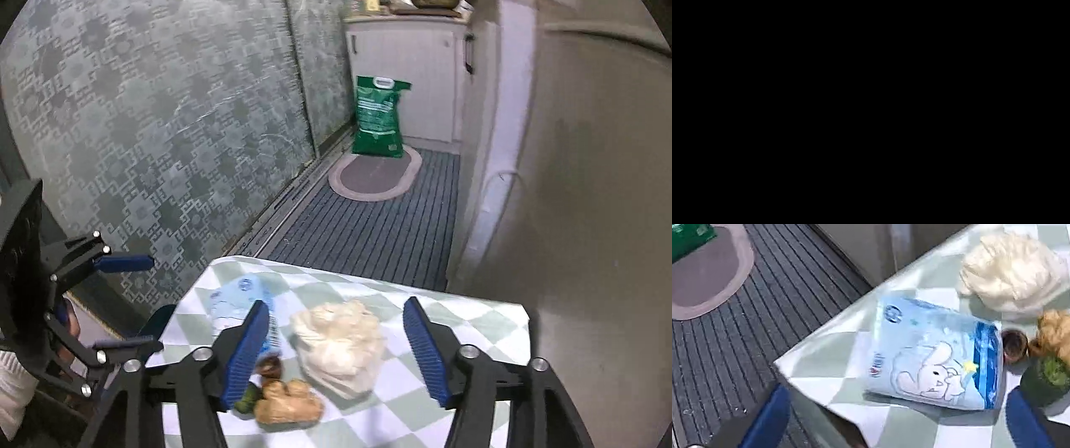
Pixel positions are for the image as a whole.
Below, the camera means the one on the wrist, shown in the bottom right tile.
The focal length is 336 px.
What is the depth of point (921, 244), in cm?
66.0
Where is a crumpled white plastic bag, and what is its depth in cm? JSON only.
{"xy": [1013, 276], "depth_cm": 21.3}
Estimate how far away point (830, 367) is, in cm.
19.0
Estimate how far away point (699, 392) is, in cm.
69.1
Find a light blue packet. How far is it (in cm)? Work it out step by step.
Position in the image: (934, 354)
Edge pixels: (870, 341), (1001, 365)
Apparent span = sqrt((1001 - 870)^2 + (365 - 341)^2) = 133 px
Actual span: about 7.4 cm
Depth = focal length * actual span / apparent span = 336 * 7.4 / 133 = 18.7 cm
